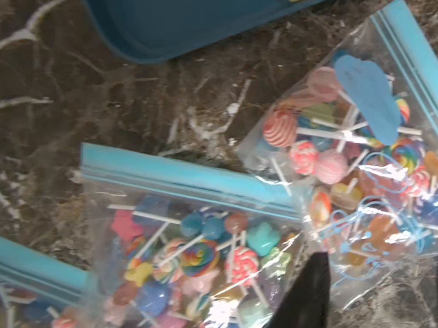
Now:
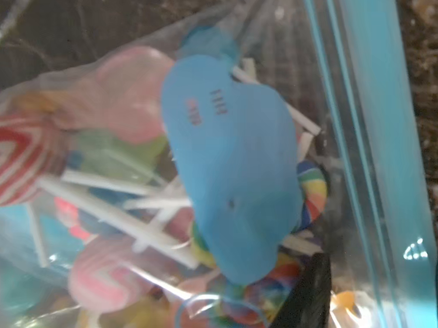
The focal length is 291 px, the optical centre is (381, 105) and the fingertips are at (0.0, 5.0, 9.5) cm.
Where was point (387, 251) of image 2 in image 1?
out of view
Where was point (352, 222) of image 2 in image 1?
[424, 116]
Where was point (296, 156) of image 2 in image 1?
[390, 91]
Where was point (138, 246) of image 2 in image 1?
[340, 147]
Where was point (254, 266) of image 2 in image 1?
[388, 138]
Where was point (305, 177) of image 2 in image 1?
[392, 101]
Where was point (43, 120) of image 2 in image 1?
[287, 111]
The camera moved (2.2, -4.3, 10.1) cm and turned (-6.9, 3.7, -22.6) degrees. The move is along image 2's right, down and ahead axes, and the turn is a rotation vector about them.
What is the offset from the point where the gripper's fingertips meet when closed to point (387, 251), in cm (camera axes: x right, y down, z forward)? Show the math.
Match in image 1: out of view, so can't triangulate
Depth ≈ 9.7 cm
Right of the camera ≈ 0.2 cm
Down from the camera ≈ 4.6 cm
From the fingertips = (right, down, depth) − fingertips = (0.2, 4.6, 9.7) − (0.0, 5.0, 9.5) = (0.2, -0.4, 0.2) cm
Is that point where the fingertips would close? yes
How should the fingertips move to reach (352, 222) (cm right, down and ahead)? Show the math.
Match in image 1: (424, 116)
Lens distortion: small
With the camera's turn undone = (424, 116) rotated by (6.9, -3.7, 22.6) degrees = (405, 94)
Disparity in y = 94 − 222 = -128 px
Pixels from centre = 94 − 105 = -11 px
Depth = (focal length × move down − pixels from centre × move ahead) ÷ disparity = (291 × (-4.3) − (-11) × 10.1) ÷ (-128) = (-1251.3 − (-111.1)) ÷ (-128) = -1140.2 ÷ (-128) = 8.9 cm
Right of the camera ≈ -0.9 cm
Down from the camera ≈ 3.4 cm
From the fingertips = (right, down, depth) − fingertips = (-0.9, 3.4, 8.9) − (0.0, 5.0, 9.5) = (-0.9, -1.6, -0.6) cm
Is that point where the fingertips would close? maybe
